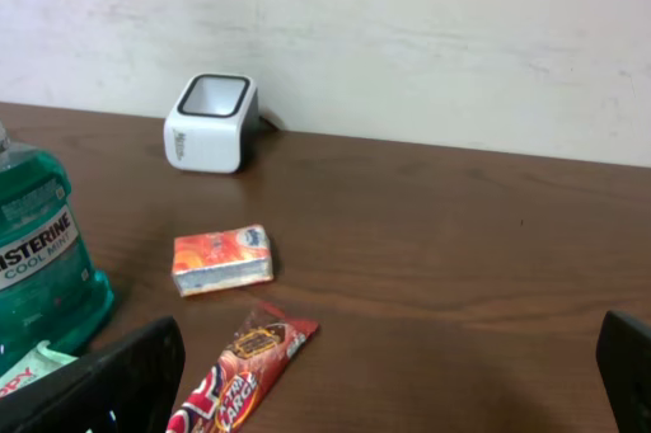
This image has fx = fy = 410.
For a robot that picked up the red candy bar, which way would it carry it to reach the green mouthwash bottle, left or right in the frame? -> left
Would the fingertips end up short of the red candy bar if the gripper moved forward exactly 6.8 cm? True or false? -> true
